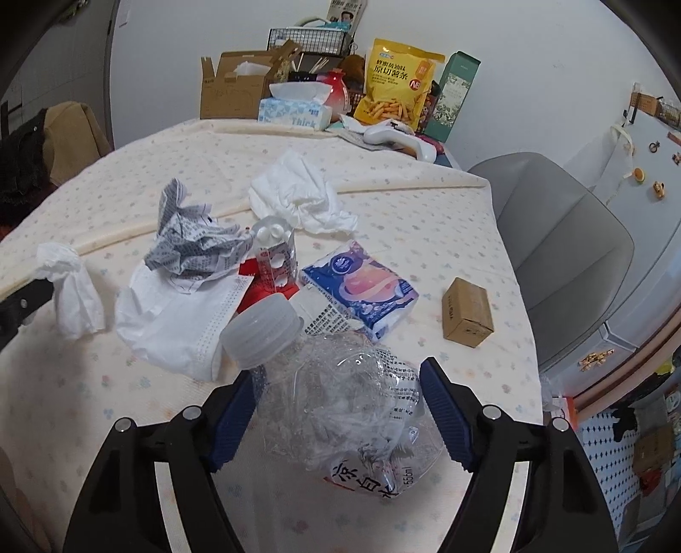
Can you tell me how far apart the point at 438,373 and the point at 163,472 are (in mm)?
146

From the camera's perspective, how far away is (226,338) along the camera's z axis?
0.089m

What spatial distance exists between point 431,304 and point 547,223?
49.4 centimetres

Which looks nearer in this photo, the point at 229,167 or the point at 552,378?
the point at 229,167

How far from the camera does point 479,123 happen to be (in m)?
0.707

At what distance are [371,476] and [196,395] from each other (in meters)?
0.102

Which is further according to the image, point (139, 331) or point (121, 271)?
point (121, 271)

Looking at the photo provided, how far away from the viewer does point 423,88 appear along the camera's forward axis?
21.50 inches

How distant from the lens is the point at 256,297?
16.5cm

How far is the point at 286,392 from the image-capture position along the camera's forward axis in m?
0.106

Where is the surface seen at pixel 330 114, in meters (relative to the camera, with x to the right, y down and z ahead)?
(-0.020, -0.380, 0.466)

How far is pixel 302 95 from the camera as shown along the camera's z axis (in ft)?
1.386

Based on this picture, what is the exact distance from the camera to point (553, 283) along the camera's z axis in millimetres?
415

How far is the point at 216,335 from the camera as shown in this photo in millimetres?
123

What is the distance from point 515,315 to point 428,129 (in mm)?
774

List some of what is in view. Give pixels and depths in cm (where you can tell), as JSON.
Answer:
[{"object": "crushed clear plastic bottle", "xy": [340, 391]}, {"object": "crumpled newspaper", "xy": [191, 243], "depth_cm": 12.8}]

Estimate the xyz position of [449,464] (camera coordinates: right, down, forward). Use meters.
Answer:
(0.066, 0.104, 0.123)

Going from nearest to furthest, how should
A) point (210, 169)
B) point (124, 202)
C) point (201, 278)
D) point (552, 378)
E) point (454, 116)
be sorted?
point (201, 278) → point (124, 202) → point (210, 169) → point (454, 116) → point (552, 378)
